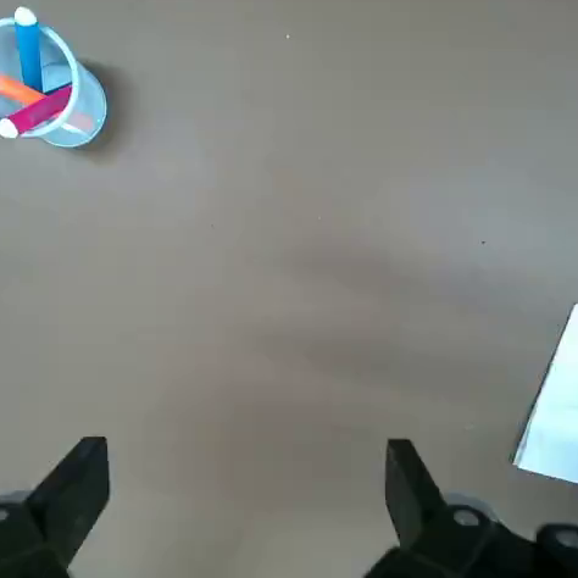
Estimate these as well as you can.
### From the end effector's own viewpoint, up or down to point at the cup at <88, 110>?
up

### How far laterally do the gripper fingers have to travel to be aligned with the cup at <88, 110>, in mm? Number only. Positive means right.
-166

### i need the depth for the cup at <88, 110>
[mm] Number only.
427

